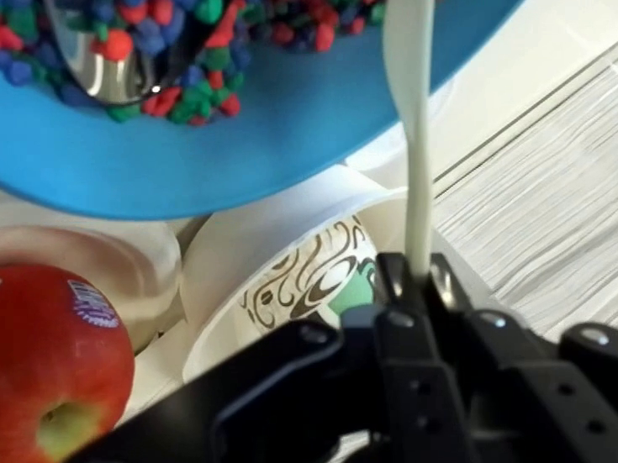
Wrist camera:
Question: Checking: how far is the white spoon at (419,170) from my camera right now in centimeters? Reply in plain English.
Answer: That's 15.3 centimetres.

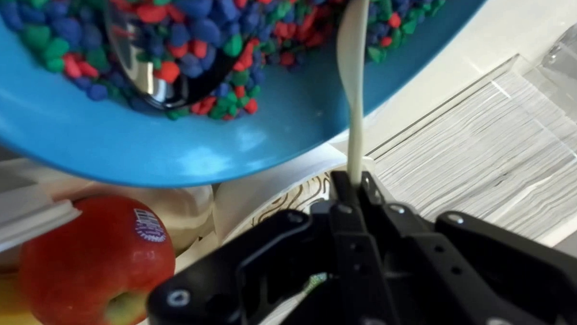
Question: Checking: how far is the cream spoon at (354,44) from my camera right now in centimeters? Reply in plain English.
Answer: That's 13.7 centimetres.

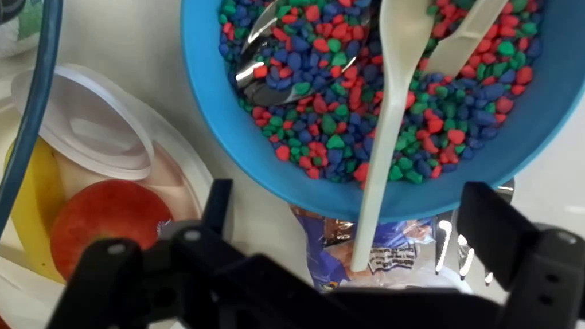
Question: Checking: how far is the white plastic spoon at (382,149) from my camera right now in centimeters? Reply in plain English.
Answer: That's 20.0 centimetres.

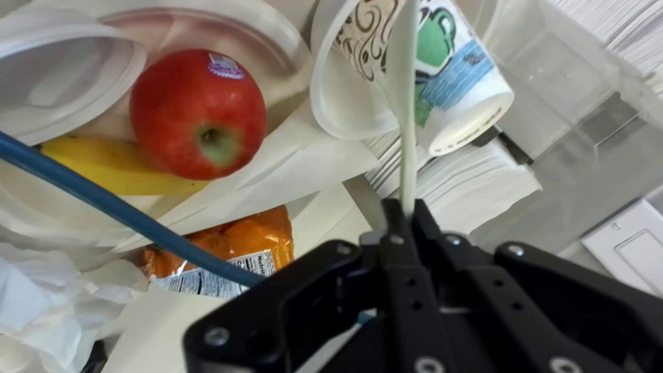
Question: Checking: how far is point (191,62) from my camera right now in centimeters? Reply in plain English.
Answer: That's 20.2 centimetres.

